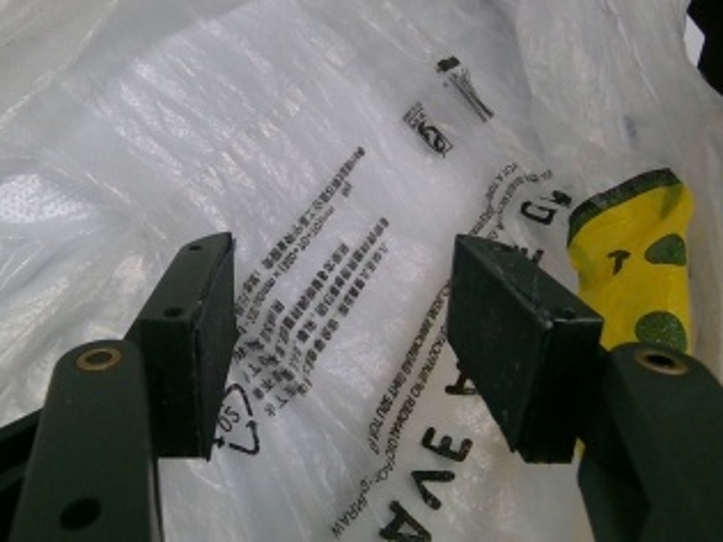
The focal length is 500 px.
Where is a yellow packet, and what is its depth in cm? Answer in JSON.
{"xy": [636, 260], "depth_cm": 14.6}
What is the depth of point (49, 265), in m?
0.11
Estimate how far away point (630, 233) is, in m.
0.15
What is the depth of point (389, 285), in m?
0.16
